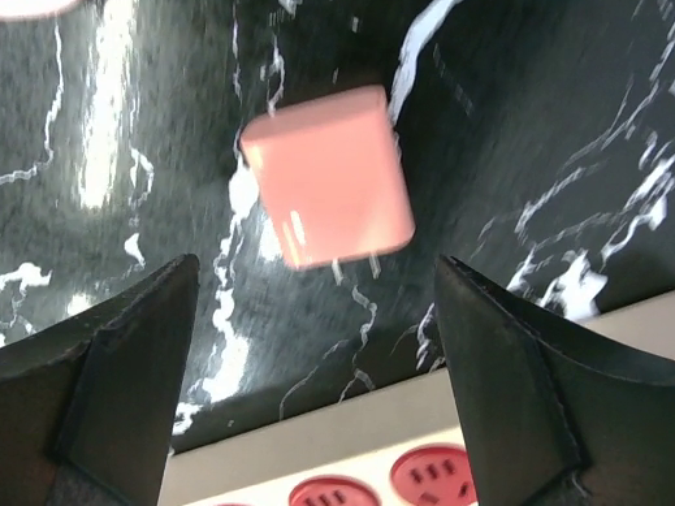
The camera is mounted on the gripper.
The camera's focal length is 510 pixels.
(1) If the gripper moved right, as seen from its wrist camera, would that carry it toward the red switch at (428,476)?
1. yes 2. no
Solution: 1.
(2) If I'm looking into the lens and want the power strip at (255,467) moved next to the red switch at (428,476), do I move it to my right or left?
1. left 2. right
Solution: 1.
